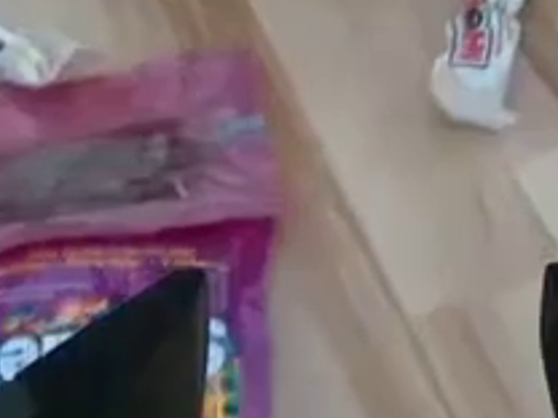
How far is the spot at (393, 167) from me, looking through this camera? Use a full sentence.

The depth of the spot at (393, 167) is 232 mm.

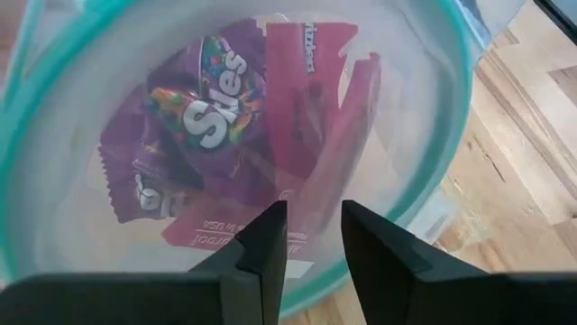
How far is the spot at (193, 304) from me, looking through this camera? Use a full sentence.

The depth of the spot at (193, 304) is 35 mm.

